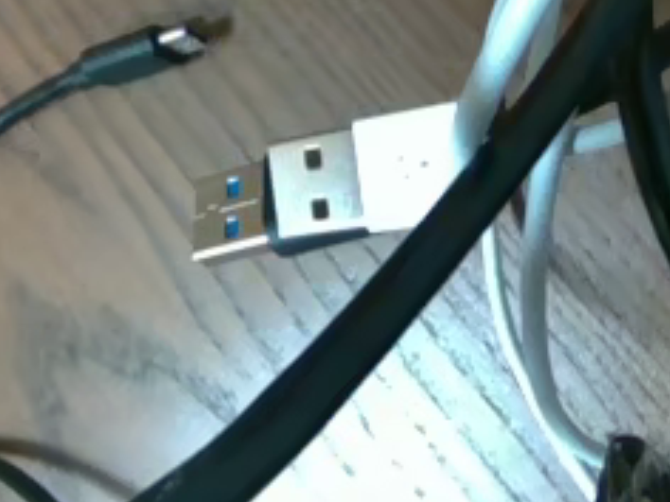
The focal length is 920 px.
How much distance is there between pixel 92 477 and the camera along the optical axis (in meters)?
0.226

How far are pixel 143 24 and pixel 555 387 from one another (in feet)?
0.377

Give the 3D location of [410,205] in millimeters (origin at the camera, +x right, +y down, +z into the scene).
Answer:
(14, -9, 173)

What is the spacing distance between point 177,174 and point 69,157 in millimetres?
29

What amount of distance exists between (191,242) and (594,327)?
8.8 centimetres

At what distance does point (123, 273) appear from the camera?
21.3 cm

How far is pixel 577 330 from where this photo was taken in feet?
0.561

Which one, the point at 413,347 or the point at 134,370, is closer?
the point at 413,347

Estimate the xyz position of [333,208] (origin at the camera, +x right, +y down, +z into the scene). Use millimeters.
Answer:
(0, -9, 181)

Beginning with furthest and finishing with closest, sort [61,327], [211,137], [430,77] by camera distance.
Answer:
[61,327] > [211,137] > [430,77]

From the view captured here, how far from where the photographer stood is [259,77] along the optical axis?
7.49 inches

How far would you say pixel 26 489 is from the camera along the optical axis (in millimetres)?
234

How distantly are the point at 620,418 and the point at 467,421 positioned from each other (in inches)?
1.18

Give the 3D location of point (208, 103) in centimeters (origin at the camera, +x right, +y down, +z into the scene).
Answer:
(-2.6, -3.1, 19.6)

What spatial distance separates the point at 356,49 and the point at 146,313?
0.078 metres

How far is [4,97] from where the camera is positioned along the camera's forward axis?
219 mm

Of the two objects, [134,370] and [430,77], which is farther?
[134,370]

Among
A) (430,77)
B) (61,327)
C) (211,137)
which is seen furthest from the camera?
(61,327)

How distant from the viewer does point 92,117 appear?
20.9 cm

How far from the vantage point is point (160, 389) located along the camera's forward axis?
213 millimetres

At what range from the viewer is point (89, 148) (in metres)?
0.211

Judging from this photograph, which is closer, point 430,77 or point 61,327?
point 430,77
